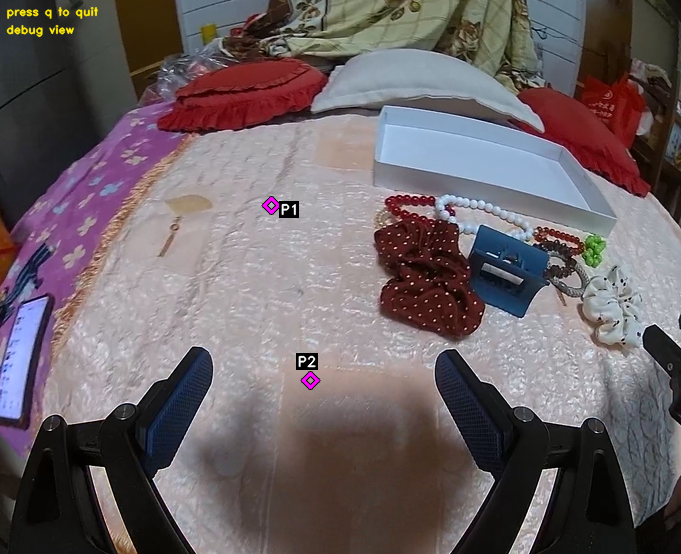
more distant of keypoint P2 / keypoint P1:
Keypoint P1
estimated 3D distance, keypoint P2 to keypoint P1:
0.19 m
